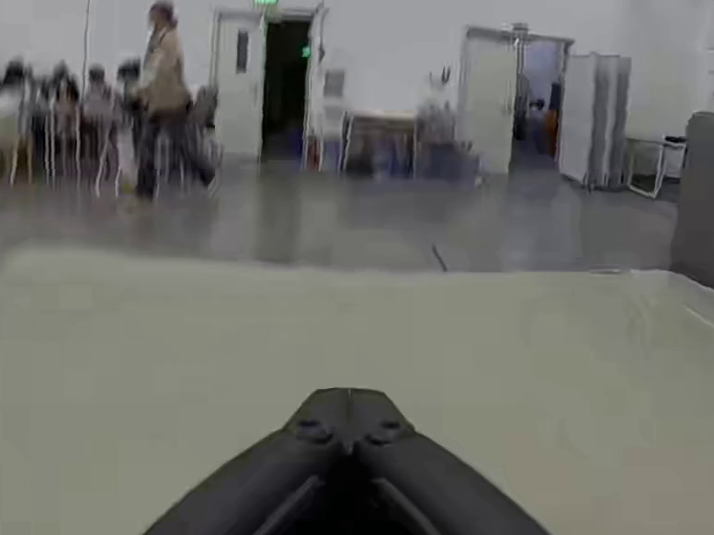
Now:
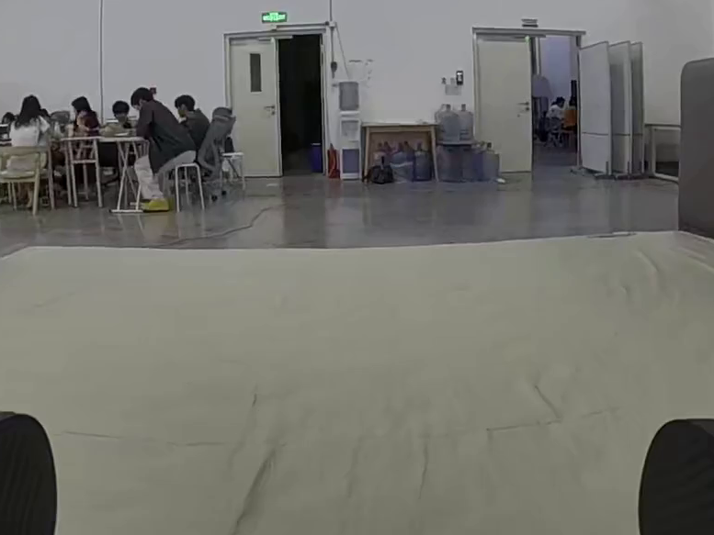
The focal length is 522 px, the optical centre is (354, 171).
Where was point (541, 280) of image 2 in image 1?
[548, 321]
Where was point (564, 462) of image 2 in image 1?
[594, 522]
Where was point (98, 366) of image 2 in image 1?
[132, 405]
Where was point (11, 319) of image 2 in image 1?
[24, 338]
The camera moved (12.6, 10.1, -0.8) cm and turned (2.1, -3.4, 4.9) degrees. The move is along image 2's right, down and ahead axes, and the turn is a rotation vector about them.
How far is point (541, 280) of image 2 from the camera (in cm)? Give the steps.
Match in image 1: (548, 321)
Lens distortion: too large to triangulate
Estimated depth ≈ 103.8 cm
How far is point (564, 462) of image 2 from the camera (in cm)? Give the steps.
Match in image 1: (594, 522)
Lens distortion: too large to triangulate
Estimated depth ≈ 44.8 cm
